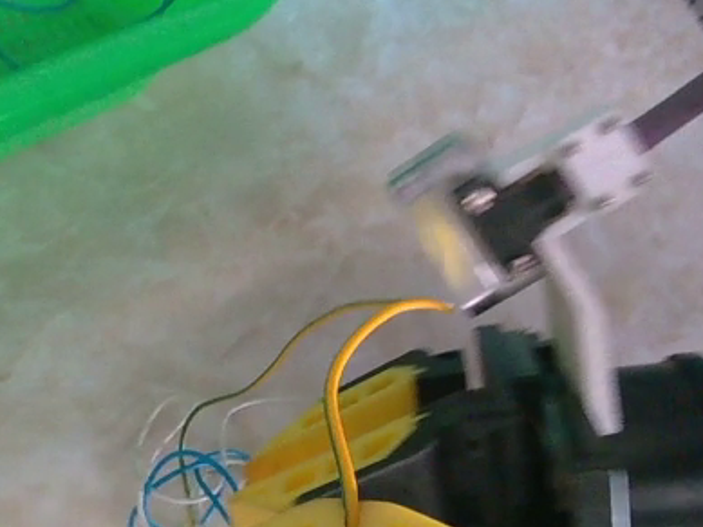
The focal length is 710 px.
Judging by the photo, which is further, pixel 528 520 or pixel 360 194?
pixel 360 194

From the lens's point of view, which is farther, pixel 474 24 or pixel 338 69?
pixel 474 24

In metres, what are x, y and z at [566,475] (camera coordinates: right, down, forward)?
(0.047, 0.046, 0.154)

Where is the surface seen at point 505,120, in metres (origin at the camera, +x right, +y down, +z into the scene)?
(0.090, -0.084, 0.420)

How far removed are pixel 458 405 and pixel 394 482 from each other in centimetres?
2.7

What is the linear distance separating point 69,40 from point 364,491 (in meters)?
0.242

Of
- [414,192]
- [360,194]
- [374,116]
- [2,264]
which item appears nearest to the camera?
[414,192]

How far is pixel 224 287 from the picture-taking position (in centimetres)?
30.0

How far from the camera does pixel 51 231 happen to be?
277 millimetres

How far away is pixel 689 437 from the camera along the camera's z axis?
0.172 meters

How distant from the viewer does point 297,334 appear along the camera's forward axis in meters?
0.304

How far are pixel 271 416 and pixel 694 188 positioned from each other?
0.343 metres

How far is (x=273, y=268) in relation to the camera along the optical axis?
314mm

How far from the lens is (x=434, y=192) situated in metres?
0.164

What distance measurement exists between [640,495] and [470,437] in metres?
0.044

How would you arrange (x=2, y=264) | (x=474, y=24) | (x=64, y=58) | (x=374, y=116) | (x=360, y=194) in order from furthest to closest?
(x=474, y=24) > (x=374, y=116) > (x=360, y=194) > (x=2, y=264) > (x=64, y=58)

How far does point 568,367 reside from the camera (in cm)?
17.6

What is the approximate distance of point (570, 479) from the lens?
0.495ft

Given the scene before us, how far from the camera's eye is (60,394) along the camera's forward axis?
0.255m

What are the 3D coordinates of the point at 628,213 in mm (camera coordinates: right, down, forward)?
(169, -30, 436)

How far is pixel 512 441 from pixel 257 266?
0.553ft

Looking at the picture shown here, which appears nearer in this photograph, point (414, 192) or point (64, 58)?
point (414, 192)

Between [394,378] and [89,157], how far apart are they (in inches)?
6.50
